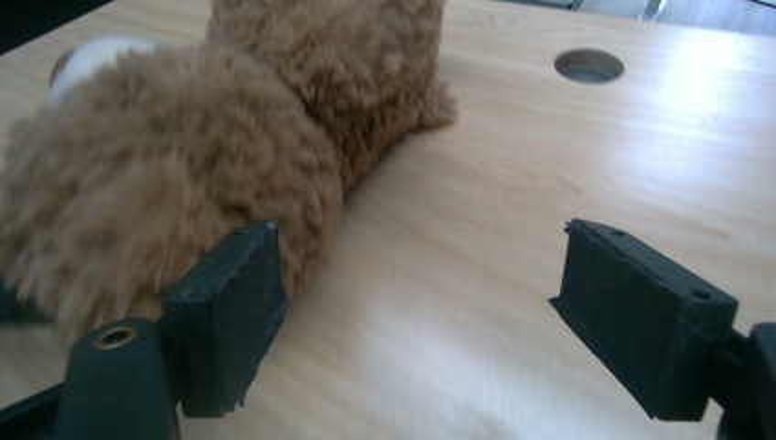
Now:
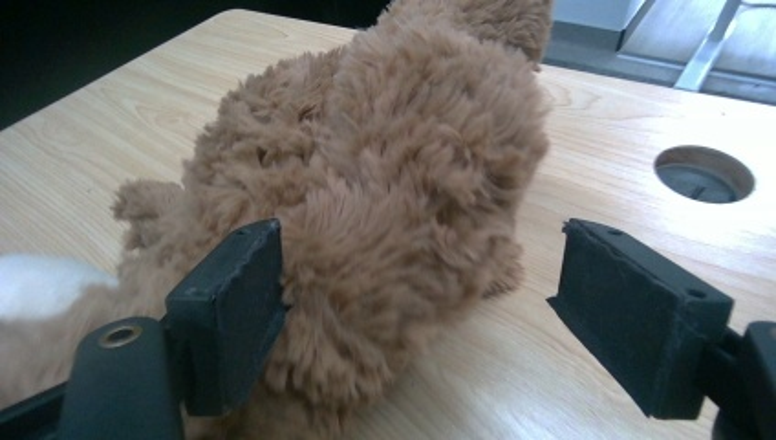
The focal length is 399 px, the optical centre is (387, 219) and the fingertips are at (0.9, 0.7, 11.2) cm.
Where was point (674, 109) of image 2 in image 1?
[573, 25]
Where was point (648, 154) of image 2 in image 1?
[550, 56]
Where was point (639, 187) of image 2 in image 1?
[541, 77]
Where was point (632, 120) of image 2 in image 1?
[540, 33]
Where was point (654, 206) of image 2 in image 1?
[552, 89]
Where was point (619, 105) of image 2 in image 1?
[531, 24]
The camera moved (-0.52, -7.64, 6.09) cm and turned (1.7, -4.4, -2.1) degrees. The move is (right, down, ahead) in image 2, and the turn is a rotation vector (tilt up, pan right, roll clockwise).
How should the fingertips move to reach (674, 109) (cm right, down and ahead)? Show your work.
Match in image 1: (573, 25)
Lens distortion: small
Corrected for the turn = (573, 25) rotated by (-1.7, 4.4, 2.1) degrees = (616, 40)
Shift in y = 40 − 109 = -69 px
Pixels from centre = 40 − 219 = -179 px
Depth = (focal length × move down − pixels from centre × move ahead) ÷ shift = (399 × (-7.64) − (-179) × 6.09) ÷ (-69) = (-3048.36 − (-1090.11)) ÷ (-69) = -1958.25 ÷ (-69) = 28.4 cm
Right of the camera ≈ 20.7 cm
Down from the camera ≈ -7.9 cm
From the fingertips = (right, down, depth) − fingertips = (20.7, -7.9, 28.4) − (0.9, 0.7, 11.2) = (19.8, -8.6, 17.2) cm
Would closing now pinch that exact spot? no
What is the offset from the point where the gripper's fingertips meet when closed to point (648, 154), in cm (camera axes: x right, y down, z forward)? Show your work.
Match in image 1: (550, 56)
Lens distortion: small
Corrected for the turn = (550, 56) rotated by (-1.7, 4.4, 2.1) degrees = (591, 71)
Shift in y = 71 − 154 = -83 px
Pixels from centre = 71 − 219 = -148 px
Depth = (focal length × move down − pixels from centre × move ahead) ÷ shift = (399 × (-7.64) − (-148) × 6.09) ÷ (-83) = (-3048.36 − (-901.32)) ÷ (-83) = -2147.04 ÷ (-83) = 25.9 cm
Right of the camera ≈ 17.1 cm
Down from the camera ≈ -4.2 cm
From the fingertips = (right, down, depth) − fingertips = (17.1, -4.2, 25.9) − (0.9, 0.7, 11.2) = (16.2, -4.9, 14.7) cm
Would closing now pinch that exact spot? no
